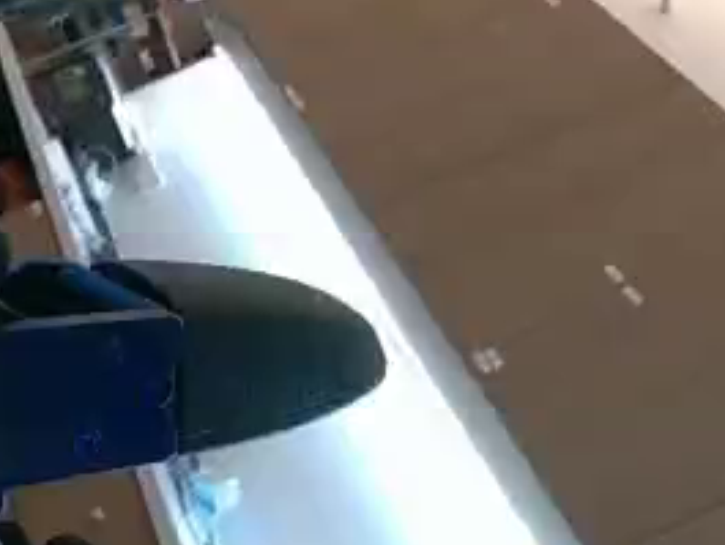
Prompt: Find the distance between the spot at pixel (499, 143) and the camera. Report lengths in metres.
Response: 2.59 meters

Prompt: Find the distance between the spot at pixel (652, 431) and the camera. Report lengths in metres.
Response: 2.09 meters

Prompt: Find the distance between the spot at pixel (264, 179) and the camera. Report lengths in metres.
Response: 2.95 meters

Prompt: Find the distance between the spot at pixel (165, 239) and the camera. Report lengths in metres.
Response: 2.87 meters

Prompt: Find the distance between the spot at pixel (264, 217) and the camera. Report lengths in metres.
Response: 2.86 meters

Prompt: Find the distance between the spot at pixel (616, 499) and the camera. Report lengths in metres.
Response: 2.02 meters

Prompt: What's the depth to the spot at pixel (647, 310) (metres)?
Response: 2.25 meters

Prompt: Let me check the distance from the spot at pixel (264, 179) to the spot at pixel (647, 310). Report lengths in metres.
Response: 1.13 meters

